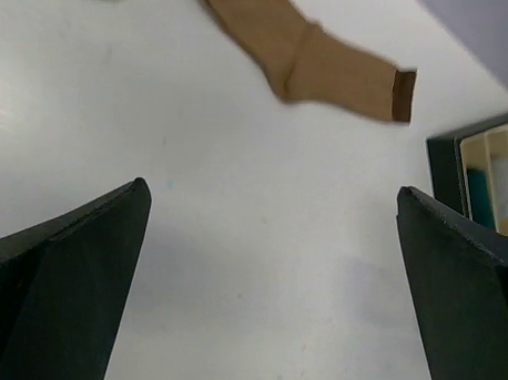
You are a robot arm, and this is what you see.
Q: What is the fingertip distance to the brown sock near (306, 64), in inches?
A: about 12.4 inches
